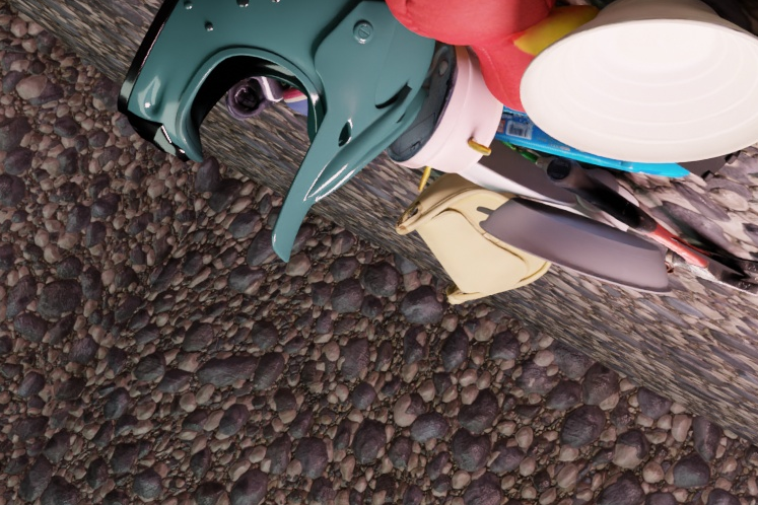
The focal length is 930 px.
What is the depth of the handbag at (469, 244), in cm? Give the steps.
Opposite edges: (435, 180), (516, 289)
Physical span ≈ 20.2 cm
Span in pixels = √((516 − 435)² + (289 − 180)²) = 136 px
Distance = focal length × physical span / span in pixels = 930 × 20.2 / 136 = 138.1 cm
